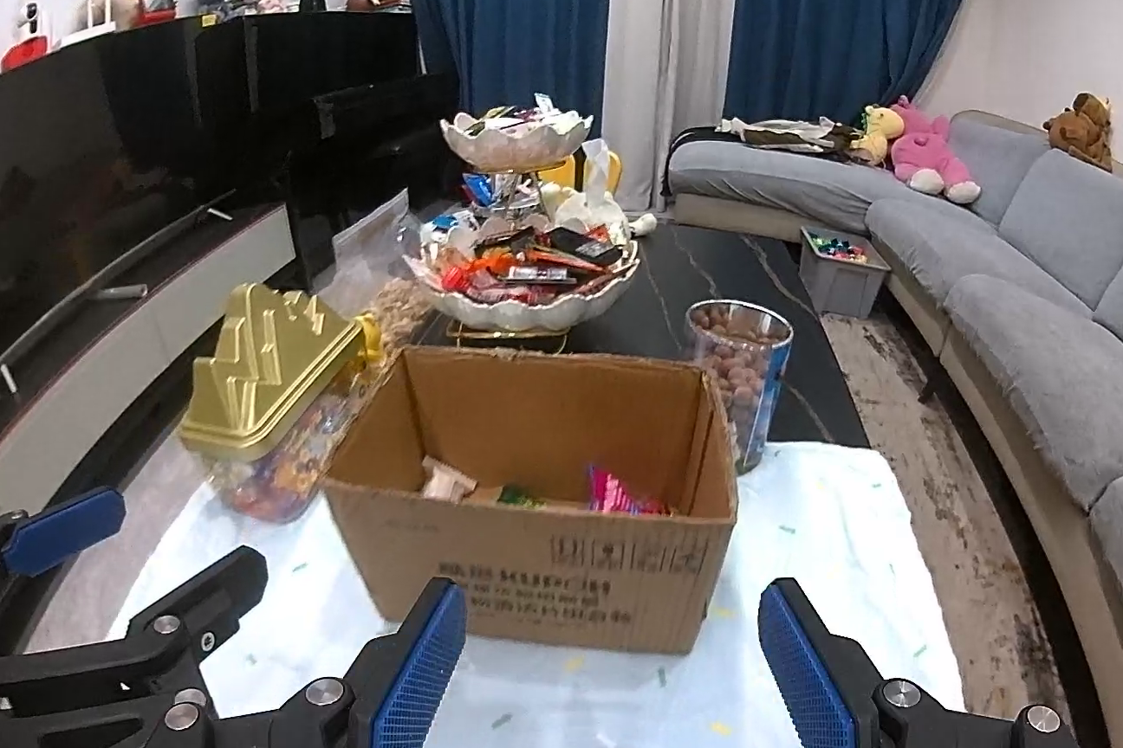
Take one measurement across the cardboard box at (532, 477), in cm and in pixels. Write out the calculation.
Actual size ≈ 20.0 cm
Edges: (519, 639), (543, 355)
Apparent size = √((543 - 519)² + (639 - 355)²) = 285 px
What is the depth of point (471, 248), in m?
0.68
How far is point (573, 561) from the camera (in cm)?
28.5
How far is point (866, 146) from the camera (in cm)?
193.5
